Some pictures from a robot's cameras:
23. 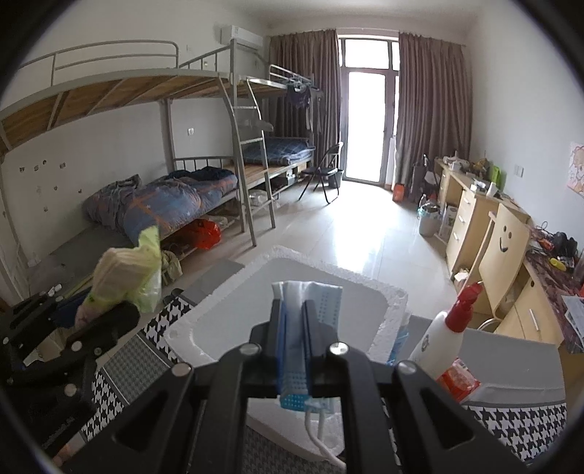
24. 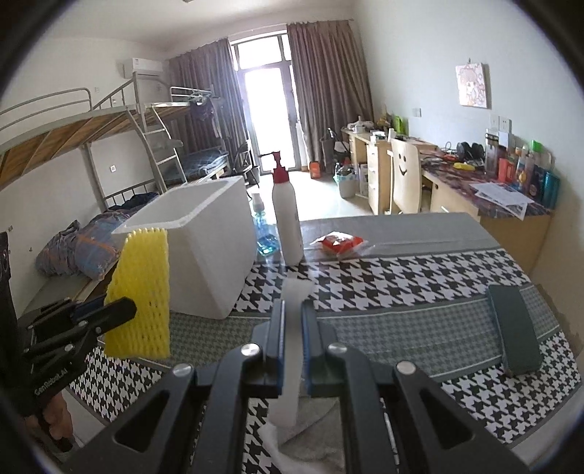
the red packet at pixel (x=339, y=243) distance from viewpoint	1.3 feet
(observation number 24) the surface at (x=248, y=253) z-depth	1.3 feet
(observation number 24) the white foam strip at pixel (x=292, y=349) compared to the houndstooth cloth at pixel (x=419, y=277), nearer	the white foam strip
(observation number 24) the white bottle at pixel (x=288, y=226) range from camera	1.2 feet
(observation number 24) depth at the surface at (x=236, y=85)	9.3 feet
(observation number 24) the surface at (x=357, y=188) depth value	8.0 feet
